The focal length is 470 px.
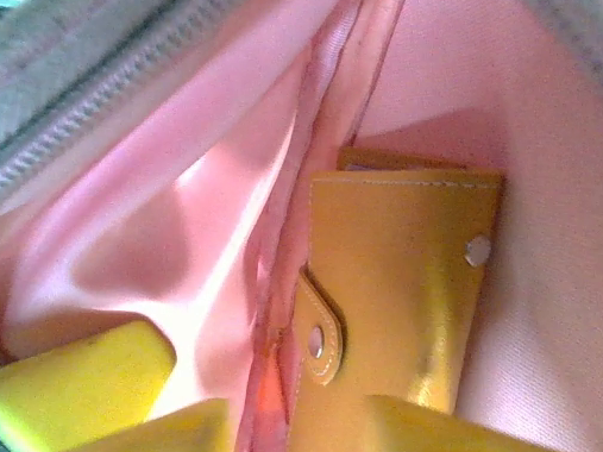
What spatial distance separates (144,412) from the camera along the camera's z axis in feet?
0.344

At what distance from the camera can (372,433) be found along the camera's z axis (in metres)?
0.078

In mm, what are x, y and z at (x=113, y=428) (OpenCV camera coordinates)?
(-41, 44, 98)

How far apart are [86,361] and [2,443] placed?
0.070 feet

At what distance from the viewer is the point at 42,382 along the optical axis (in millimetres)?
94

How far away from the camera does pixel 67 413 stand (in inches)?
3.68

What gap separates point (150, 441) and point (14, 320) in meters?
0.057

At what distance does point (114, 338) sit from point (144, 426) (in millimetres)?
36

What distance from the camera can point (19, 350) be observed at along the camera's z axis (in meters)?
0.106

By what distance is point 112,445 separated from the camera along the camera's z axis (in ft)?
0.227

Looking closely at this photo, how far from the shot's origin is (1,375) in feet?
0.305

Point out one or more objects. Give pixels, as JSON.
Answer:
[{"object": "mustard snap wallet", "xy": [399, 280]}]

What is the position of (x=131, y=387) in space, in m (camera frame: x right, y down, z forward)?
(-0.039, 0.037, 0.104)

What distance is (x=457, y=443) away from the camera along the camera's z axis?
0.070m
